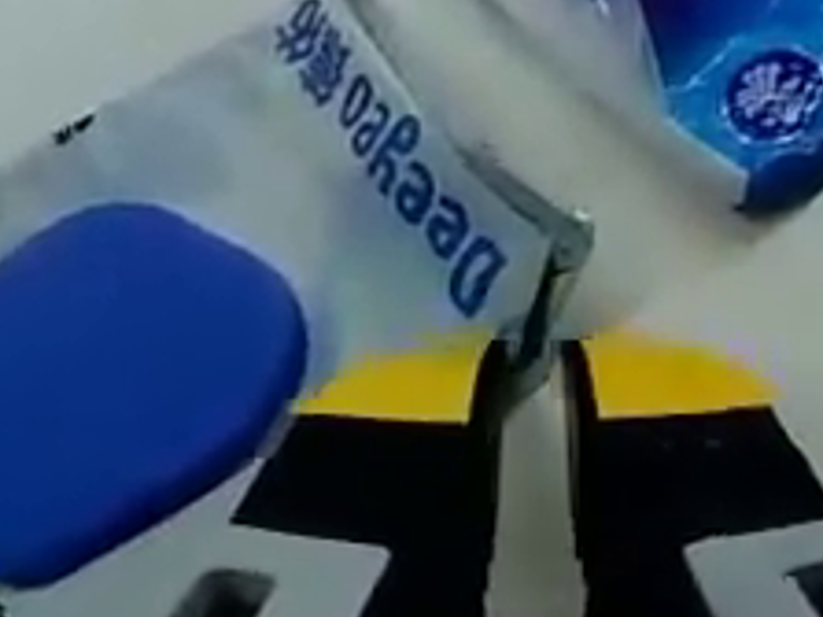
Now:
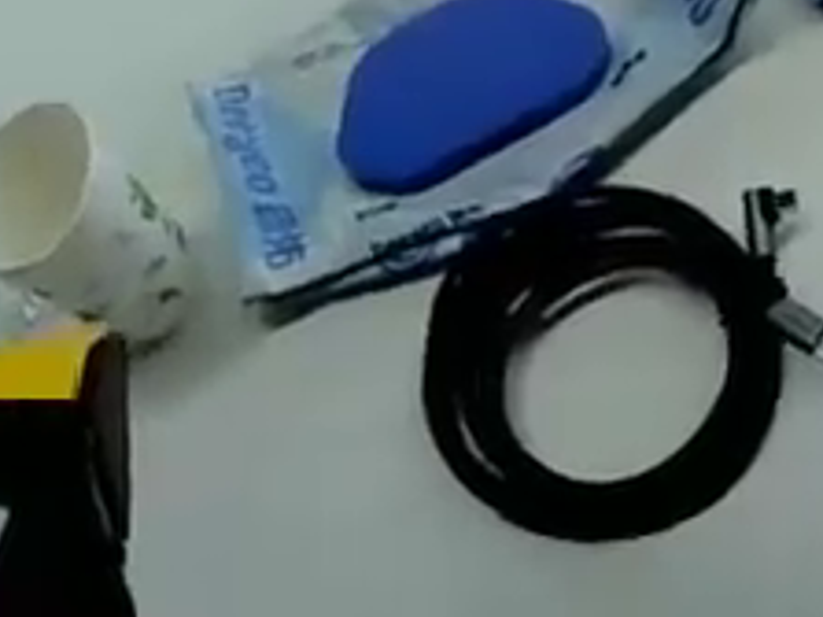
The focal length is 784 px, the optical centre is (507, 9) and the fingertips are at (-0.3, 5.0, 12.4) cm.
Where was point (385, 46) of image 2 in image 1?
out of view
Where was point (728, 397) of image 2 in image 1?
out of view
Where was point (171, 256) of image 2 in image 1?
out of view
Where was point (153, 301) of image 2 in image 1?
out of view
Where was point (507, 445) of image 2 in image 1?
out of view
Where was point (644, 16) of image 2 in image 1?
[365, 280]
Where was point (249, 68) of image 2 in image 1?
out of view
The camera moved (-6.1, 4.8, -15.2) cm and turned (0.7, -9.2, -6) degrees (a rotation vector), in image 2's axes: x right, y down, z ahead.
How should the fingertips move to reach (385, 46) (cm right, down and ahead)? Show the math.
Same point in image 1: out of view, so can't triangulate
Estimated depth ≈ 31.5 cm
Right of the camera = (x - centre x) × depth / focal length = (385 - 507) × 31.5 / 784 = -4.9 cm
Down from the camera = (y - centre y) × depth / focal length = (46 - 9) × 31.5 / 784 = 1.5 cm
Offset = (right, down, depth) - fingertips = (-4.9, 1.5, 31.5) - (-0.3, 5.0, 12.4) = (-4.6, -3.5, 19.1) cm
Is that point where the fingertips would close? no
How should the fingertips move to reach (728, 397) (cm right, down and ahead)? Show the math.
Same point in image 1: out of view, so can't triangulate
Estimated depth ≈ 19.4 cm
Right of the camera ≈ 6.2 cm
Down from the camera ≈ 10.8 cm
Offset = (right, down, depth) - fingertips = (6.2, 10.8, 19.4) - (-0.3, 5.0, 12.4) = (6.5, 5.8, 7.0) cm
Is that point where the fingertips would close? no
